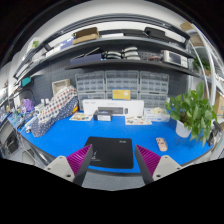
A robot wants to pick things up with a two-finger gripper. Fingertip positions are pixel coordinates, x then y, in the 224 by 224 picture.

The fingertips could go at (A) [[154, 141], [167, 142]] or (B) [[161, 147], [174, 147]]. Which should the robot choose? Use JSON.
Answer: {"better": "A", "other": "finger_hits_object"}

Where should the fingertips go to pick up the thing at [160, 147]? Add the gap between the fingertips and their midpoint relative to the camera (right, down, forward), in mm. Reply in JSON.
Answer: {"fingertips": [[155, 143], [167, 143]], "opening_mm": 80, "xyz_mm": [285, 183, 421]}

